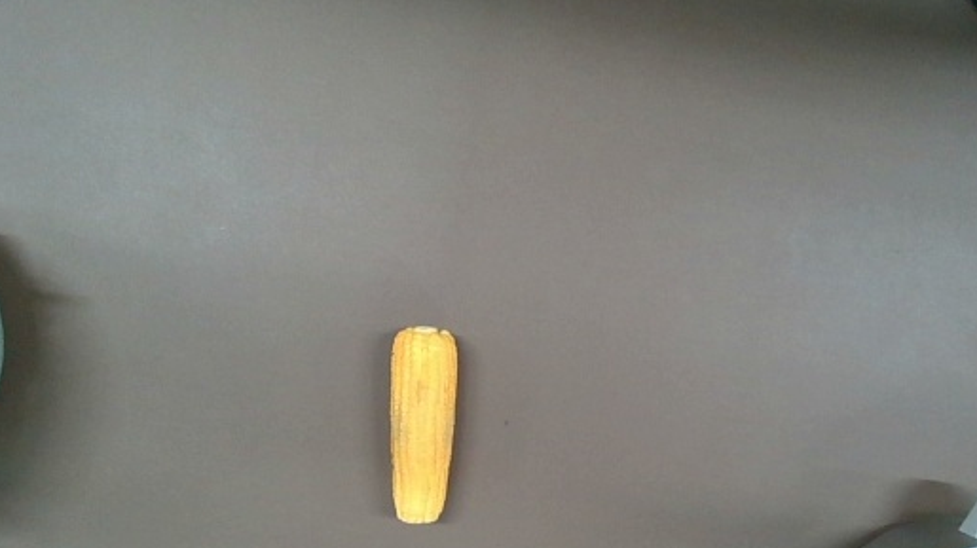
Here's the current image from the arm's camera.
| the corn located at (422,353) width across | 4.8 cm |
